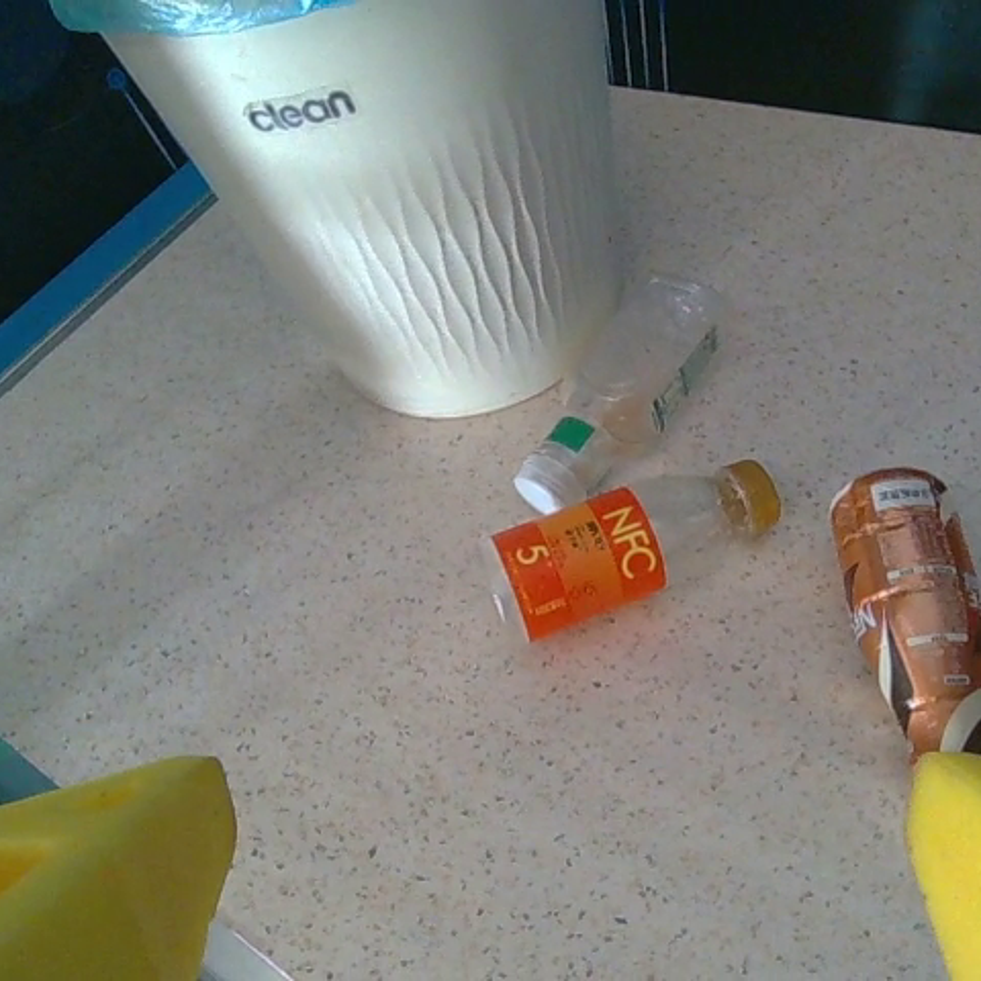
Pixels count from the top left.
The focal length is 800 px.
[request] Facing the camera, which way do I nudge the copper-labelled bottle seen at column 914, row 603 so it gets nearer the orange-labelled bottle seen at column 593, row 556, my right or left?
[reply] Right
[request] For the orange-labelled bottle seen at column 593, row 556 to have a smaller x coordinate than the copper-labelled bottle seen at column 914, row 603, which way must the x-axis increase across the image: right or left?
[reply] Right
